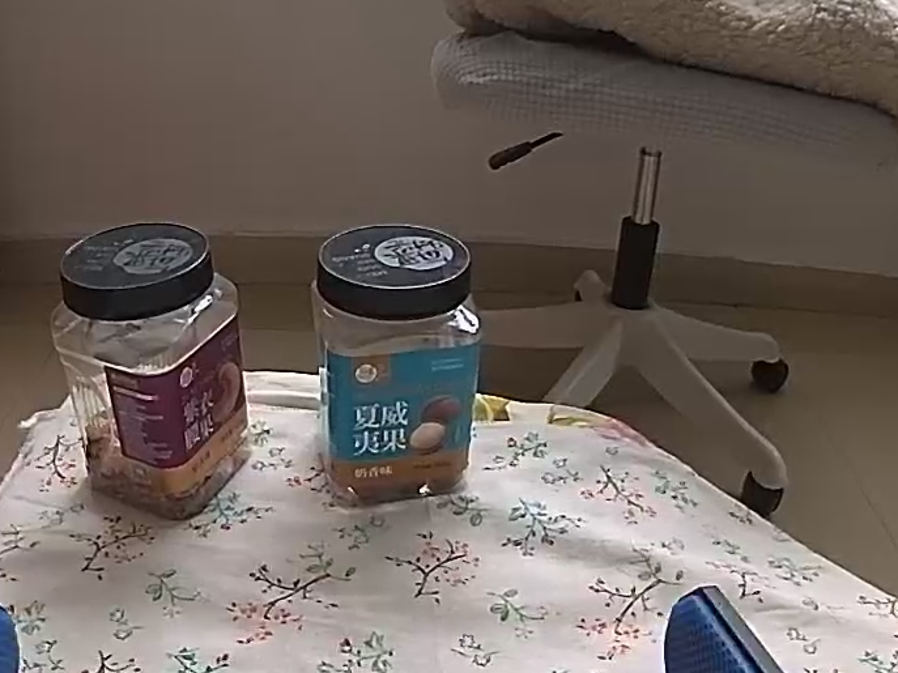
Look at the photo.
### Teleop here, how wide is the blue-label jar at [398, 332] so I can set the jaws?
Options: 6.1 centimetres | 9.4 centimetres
9.4 centimetres

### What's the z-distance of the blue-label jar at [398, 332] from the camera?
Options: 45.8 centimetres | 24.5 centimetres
45.8 centimetres

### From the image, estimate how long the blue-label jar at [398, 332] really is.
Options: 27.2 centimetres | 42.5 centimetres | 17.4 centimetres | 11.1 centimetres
17.4 centimetres

